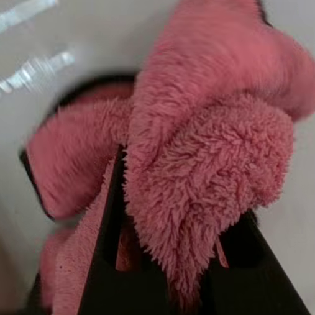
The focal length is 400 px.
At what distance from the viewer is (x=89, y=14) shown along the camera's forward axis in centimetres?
21.3

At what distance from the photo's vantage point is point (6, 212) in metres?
0.222

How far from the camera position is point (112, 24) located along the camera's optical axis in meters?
0.215

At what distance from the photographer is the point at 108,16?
0.702ft

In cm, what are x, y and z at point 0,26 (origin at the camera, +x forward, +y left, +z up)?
(20.9, 8.4, 7.0)

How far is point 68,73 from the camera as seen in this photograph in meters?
0.216

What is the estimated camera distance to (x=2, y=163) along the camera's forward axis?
21.8 cm

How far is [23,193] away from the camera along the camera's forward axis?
221 millimetres

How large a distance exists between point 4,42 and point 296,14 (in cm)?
15.8

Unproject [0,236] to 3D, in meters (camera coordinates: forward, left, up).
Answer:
(0.223, 0.090, -0.045)

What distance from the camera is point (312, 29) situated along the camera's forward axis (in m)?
0.223

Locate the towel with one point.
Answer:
(215, 140)
